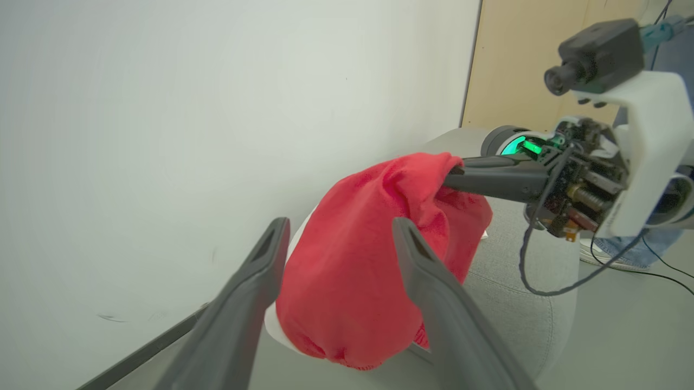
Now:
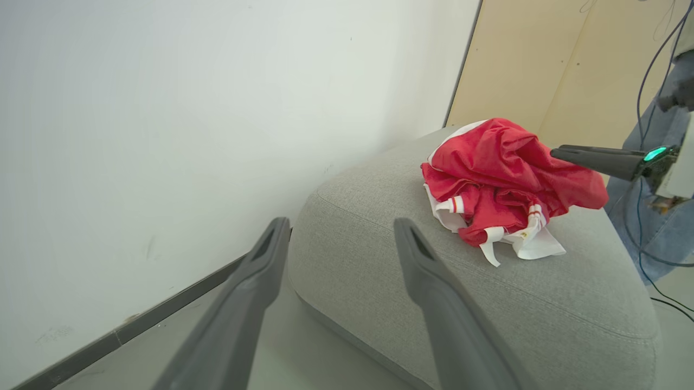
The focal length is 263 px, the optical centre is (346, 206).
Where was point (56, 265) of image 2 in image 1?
[159, 269]
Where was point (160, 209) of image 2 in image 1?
[218, 228]
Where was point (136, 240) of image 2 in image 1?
[205, 250]
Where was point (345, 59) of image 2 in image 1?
[344, 96]
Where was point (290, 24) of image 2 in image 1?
[295, 83]
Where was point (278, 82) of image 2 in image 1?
[291, 126]
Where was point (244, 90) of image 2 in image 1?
[267, 138]
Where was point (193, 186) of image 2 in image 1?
[238, 210]
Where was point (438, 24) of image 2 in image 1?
[433, 40]
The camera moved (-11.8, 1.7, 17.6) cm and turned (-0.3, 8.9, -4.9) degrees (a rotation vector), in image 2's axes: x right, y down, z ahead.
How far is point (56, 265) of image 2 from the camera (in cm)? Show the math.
Match in image 1: (159, 269)
Lens distortion: too large to triangulate
Depth by eye: about 39.2 cm
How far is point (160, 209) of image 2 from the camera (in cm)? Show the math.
Match in image 1: (218, 228)
Lens distortion: small
With the camera's turn undone = (218, 228) rotated by (0.3, -8.9, 4.9) degrees = (161, 215)
Shift in y = 215 - 209 = 6 px, too small to triangulate
Depth by eye: about 50.4 cm
